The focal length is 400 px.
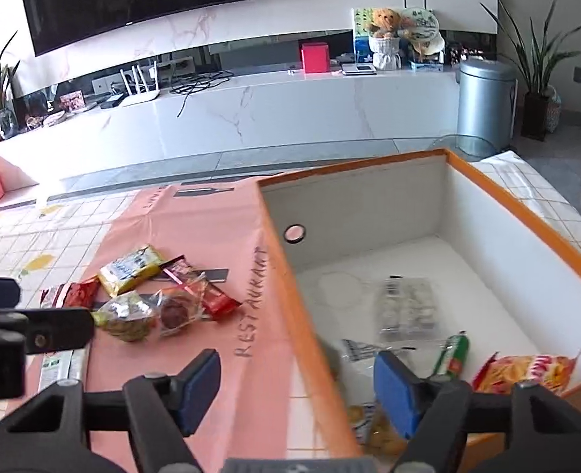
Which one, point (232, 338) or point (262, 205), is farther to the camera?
point (232, 338)

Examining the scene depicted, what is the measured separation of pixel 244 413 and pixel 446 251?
285mm

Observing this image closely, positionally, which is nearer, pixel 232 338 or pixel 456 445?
pixel 456 445

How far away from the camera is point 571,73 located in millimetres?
1690

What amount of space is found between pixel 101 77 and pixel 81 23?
1.131 feet

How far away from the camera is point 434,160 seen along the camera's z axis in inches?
16.00

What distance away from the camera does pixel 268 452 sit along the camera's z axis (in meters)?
0.269

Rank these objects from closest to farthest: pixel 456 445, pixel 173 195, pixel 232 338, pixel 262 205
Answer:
pixel 456 445 < pixel 262 205 < pixel 232 338 < pixel 173 195

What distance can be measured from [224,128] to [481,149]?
113.0 centimetres

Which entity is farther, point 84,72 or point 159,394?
point 84,72

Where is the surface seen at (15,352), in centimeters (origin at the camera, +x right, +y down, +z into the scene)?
(-8.9, 3.6, 10.4)

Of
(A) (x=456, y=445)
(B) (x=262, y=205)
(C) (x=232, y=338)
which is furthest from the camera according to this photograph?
(C) (x=232, y=338)

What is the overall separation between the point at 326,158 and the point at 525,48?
46.52 inches

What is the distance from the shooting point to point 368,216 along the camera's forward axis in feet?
1.395

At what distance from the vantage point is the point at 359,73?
1.643 metres

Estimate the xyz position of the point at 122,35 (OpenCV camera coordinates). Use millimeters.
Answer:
(-842, -1020, 1712)

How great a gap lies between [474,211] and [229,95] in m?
1.494

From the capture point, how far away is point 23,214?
68.1 centimetres

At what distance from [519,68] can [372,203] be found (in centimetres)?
176.9

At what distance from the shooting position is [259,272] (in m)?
0.447

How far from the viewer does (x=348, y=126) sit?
1731 mm

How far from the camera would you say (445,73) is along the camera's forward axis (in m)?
1.569

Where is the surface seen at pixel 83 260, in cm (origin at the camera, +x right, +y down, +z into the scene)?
(-29.2, 3.0, 51.2)
